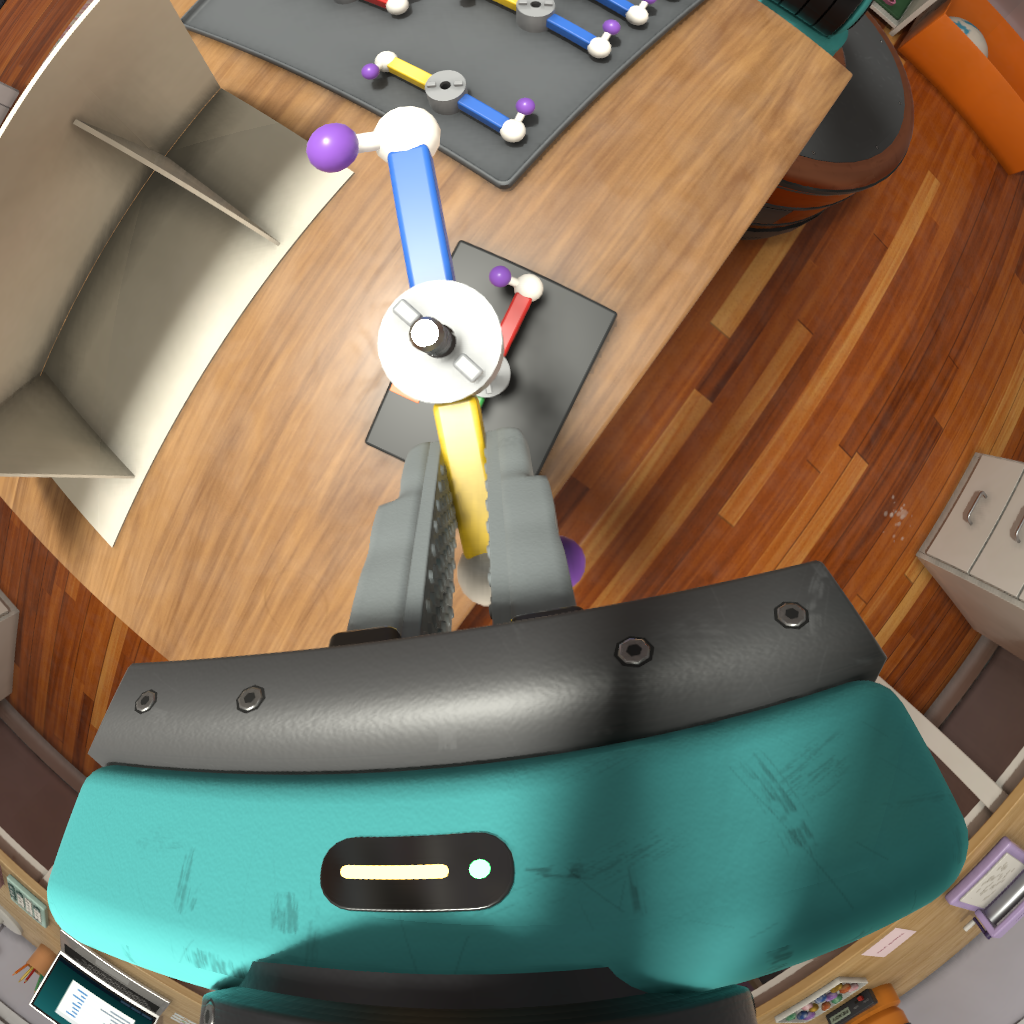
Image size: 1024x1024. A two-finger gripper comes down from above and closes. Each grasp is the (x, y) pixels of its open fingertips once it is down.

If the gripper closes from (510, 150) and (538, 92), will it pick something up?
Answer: No

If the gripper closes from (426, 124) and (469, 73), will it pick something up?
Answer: Yes

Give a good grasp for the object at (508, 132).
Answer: [[431, 122], [467, 75]]

